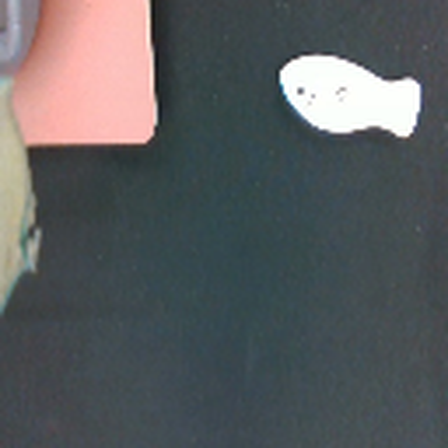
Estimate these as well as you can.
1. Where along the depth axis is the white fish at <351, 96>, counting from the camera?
Roughly 29 centimetres from the viewpoint.
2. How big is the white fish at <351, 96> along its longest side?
Roughly 9 centimetres at its longest.
